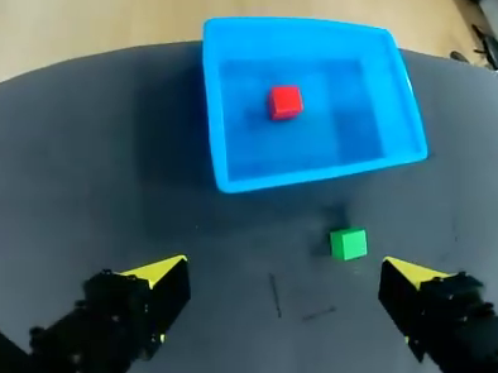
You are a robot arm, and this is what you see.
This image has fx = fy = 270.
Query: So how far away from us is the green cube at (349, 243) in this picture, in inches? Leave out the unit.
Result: 10.5
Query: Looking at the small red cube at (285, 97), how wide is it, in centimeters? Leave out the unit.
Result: 3.6
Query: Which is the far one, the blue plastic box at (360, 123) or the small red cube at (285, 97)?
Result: blue plastic box
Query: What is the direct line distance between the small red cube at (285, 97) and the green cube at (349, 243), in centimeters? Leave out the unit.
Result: 16.7
